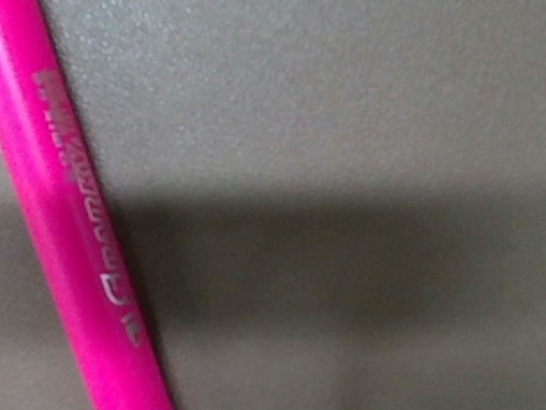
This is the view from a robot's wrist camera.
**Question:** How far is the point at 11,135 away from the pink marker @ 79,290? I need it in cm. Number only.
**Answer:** 3.1

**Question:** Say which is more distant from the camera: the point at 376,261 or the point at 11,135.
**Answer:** point at 376,261

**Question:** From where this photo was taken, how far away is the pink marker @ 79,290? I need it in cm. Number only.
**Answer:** 12.6

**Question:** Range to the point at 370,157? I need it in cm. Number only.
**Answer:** 13.8

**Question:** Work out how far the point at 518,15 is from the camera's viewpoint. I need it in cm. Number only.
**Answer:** 13.7

